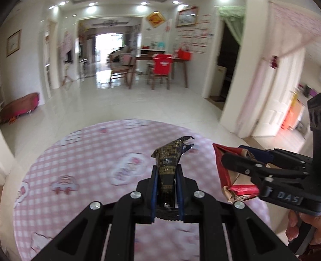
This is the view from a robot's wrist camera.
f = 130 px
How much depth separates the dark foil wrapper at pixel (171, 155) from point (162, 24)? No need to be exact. Approx. 11 feet
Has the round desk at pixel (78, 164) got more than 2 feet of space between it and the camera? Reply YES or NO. NO
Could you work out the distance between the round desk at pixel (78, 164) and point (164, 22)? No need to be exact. Approx. 16 feet
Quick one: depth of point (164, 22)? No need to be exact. Approx. 11 feet
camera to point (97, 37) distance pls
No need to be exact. Approx. 12 feet
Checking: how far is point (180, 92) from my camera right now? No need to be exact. Approx. 9 feet
